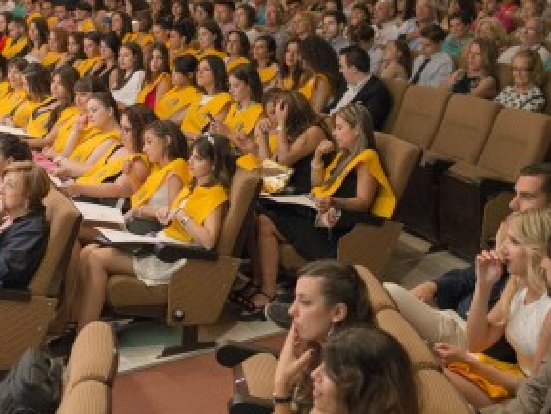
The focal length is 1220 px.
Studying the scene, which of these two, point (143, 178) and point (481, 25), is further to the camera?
point (481, 25)

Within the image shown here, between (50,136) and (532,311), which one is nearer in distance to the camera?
(532,311)

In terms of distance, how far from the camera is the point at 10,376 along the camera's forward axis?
2.98m

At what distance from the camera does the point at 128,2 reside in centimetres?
1206

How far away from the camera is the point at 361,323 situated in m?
3.06

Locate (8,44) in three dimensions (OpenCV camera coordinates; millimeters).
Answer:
(-2356, -1430, 10653)

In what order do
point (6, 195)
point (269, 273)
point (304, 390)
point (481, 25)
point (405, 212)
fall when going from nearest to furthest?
point (304, 390)
point (6, 195)
point (269, 273)
point (405, 212)
point (481, 25)

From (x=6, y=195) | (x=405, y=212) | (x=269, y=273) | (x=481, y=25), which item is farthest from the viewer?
(x=481, y=25)

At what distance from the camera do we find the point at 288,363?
10.1 ft

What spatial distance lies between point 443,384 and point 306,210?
2.76m

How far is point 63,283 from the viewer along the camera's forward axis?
481 cm

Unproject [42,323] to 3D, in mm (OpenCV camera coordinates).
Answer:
(-857, 428, 4464)

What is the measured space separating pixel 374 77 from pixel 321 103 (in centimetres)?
42

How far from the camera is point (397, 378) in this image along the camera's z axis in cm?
251

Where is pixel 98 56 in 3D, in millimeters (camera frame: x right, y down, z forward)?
(-1336, -1135, 9122)

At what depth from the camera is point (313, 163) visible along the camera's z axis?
5.68m

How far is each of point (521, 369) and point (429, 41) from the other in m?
4.54

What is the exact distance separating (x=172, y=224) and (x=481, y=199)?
1520 millimetres

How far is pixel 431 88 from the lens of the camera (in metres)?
6.67

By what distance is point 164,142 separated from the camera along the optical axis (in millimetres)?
5381

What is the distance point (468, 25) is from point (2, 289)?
5282 mm

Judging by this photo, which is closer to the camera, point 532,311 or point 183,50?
point 532,311

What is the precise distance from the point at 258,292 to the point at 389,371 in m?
3.01
